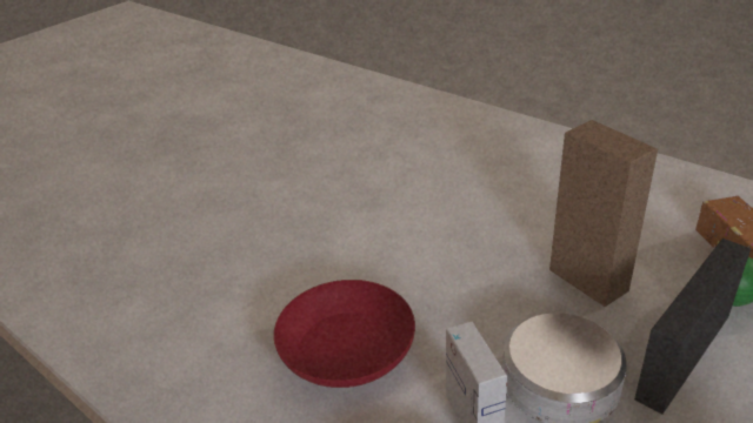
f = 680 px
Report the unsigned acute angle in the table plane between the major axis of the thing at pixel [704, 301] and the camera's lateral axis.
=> 48 deg
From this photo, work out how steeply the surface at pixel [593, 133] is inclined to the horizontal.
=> 0 deg
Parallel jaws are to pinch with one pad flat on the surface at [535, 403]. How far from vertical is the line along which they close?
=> 90 deg
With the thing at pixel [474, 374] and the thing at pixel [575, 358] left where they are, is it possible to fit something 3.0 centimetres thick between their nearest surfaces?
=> no
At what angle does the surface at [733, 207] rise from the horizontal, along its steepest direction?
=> 0 deg
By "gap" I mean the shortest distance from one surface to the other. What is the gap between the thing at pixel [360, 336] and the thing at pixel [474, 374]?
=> 3.4 centimetres
